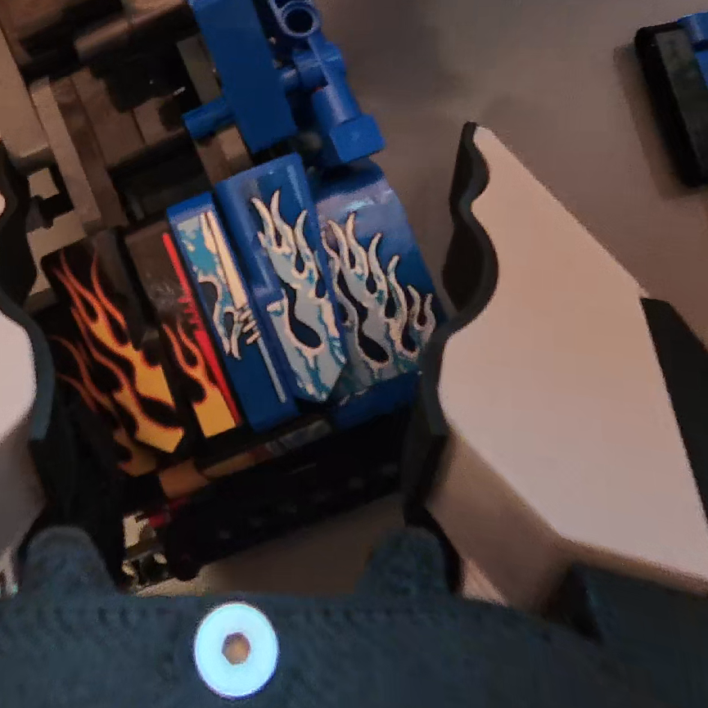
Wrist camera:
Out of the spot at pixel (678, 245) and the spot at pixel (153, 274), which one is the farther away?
the spot at pixel (678, 245)
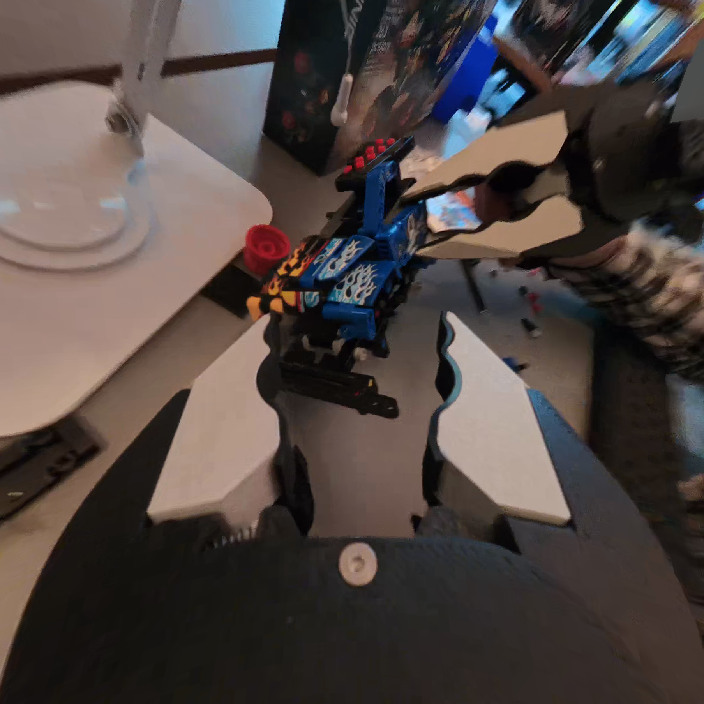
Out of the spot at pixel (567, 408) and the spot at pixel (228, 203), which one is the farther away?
the spot at pixel (567, 408)
